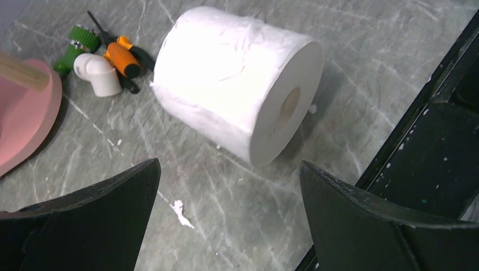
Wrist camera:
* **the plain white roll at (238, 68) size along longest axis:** 5.6 inches
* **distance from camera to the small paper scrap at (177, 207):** 10.4 inches
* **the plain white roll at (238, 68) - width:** 3.7 inches
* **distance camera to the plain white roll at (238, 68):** 6.3 inches
